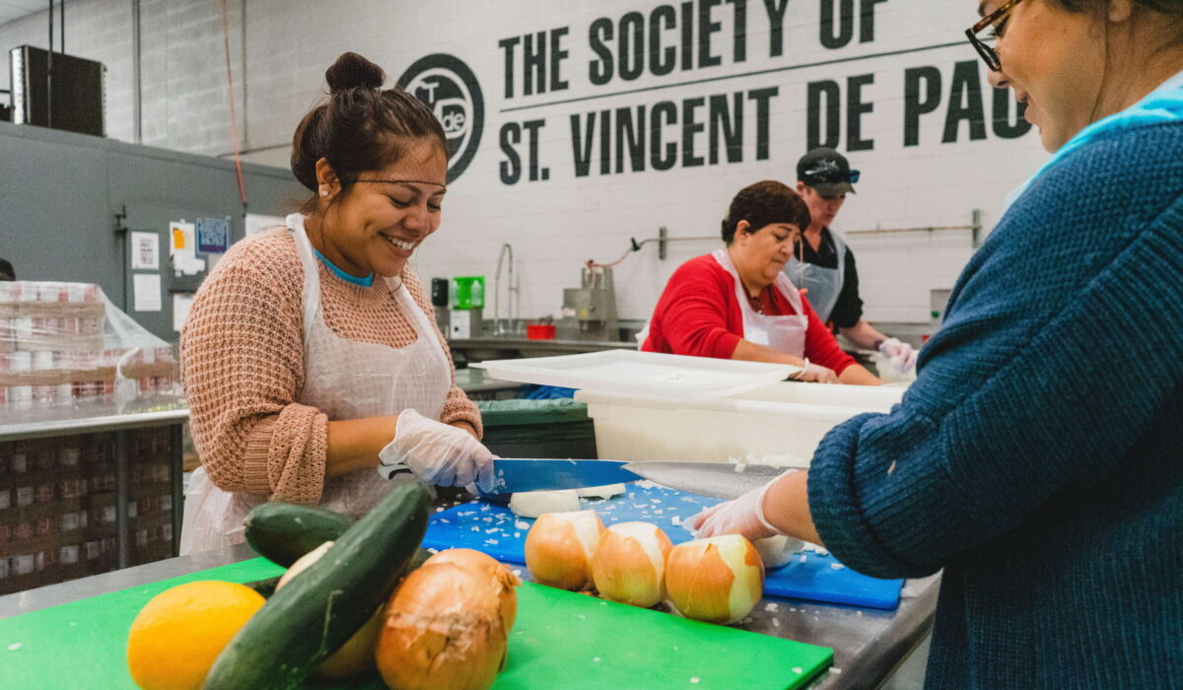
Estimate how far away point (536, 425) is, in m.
1.854
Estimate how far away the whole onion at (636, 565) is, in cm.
102.5
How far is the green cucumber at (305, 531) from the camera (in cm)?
83.6
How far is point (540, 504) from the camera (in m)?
1.465
